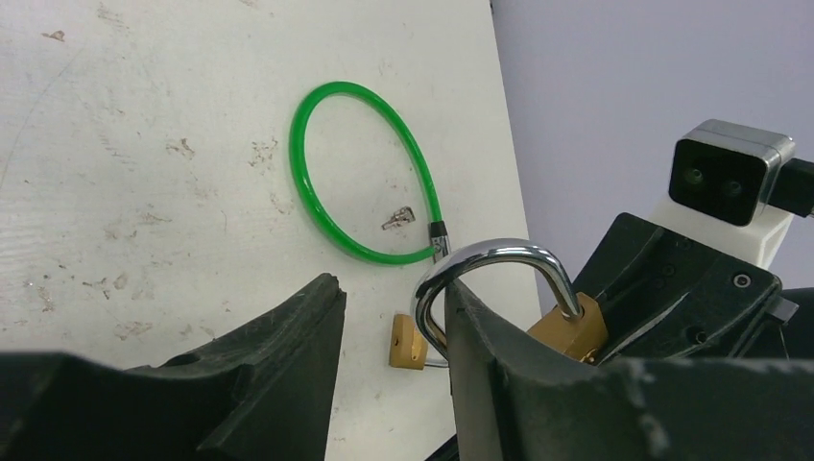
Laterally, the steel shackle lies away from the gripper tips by 1.4 in right.
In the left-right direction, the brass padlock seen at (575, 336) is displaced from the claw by 2.8 in right.
